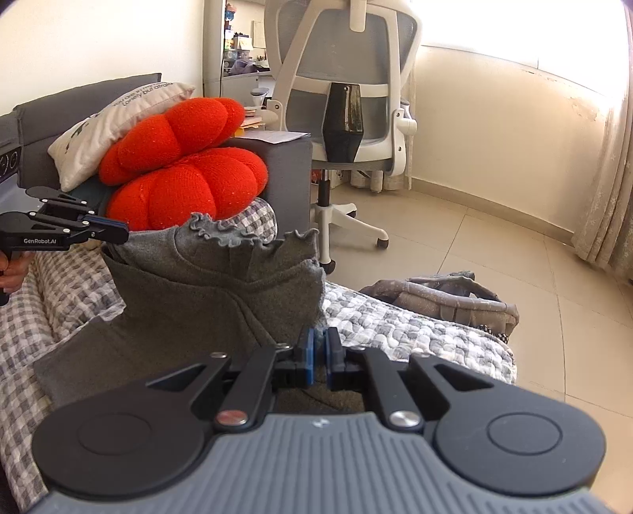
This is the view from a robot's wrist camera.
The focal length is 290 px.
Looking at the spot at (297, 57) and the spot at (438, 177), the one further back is the spot at (438, 177).
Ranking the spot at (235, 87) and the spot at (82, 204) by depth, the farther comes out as the spot at (235, 87).
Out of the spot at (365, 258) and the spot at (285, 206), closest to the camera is the spot at (285, 206).
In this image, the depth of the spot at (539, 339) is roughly 0.831 meters.
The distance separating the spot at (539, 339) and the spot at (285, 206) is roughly 1.003 meters.
